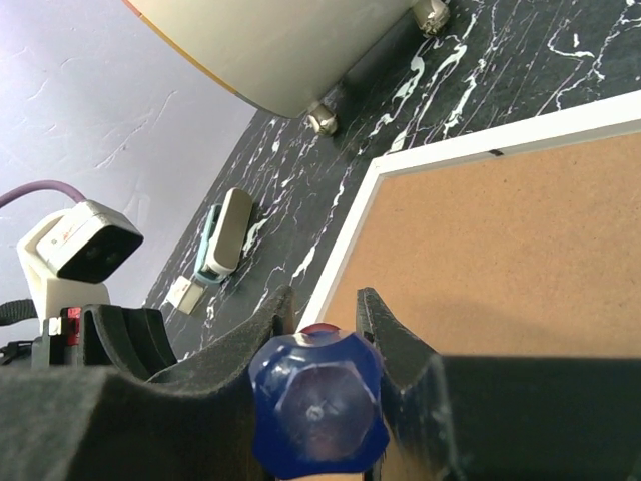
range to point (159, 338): 10.9 inches
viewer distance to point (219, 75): 12.9 inches
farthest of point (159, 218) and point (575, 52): point (159, 218)
